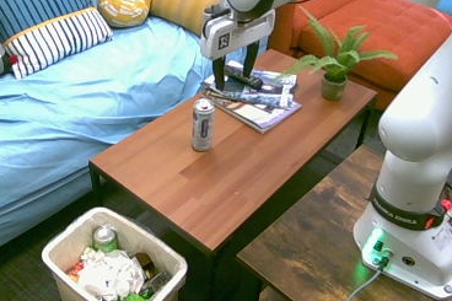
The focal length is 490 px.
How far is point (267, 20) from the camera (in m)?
1.07
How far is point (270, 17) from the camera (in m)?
1.07
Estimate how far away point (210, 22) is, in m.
0.97
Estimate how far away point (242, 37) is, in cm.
103.9
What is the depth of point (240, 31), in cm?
102.9
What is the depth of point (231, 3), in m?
0.86
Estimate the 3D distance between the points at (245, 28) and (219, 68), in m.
0.10
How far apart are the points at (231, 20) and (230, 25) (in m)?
0.01
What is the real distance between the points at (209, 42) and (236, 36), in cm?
7.3
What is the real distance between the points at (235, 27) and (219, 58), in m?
0.07
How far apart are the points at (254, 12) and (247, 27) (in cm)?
19.6
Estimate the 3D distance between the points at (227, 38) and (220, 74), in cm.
8.9
